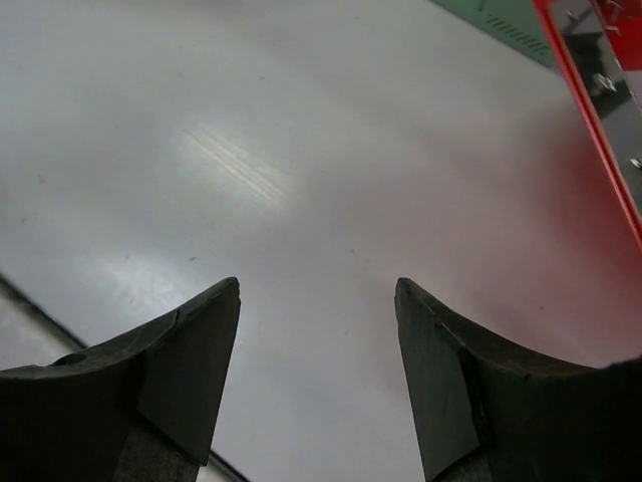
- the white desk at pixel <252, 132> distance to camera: 14.2 in
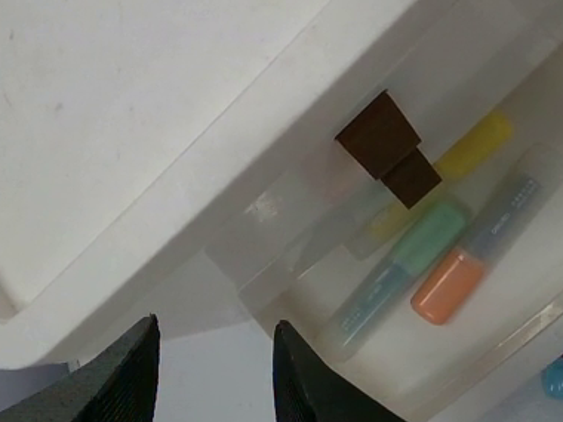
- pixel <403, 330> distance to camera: 14.7 in
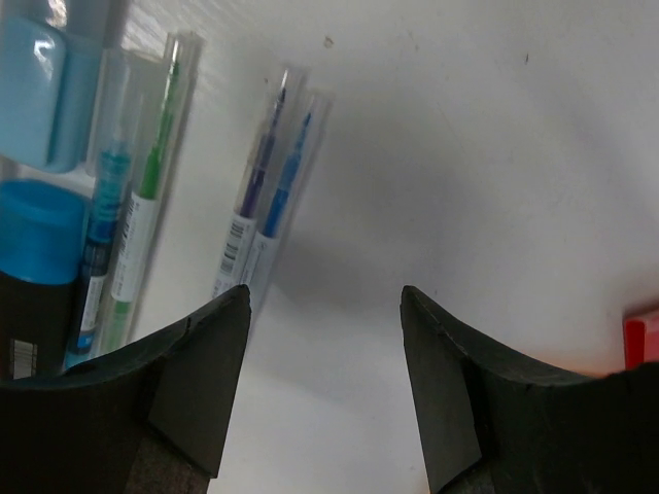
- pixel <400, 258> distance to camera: 6.6 in
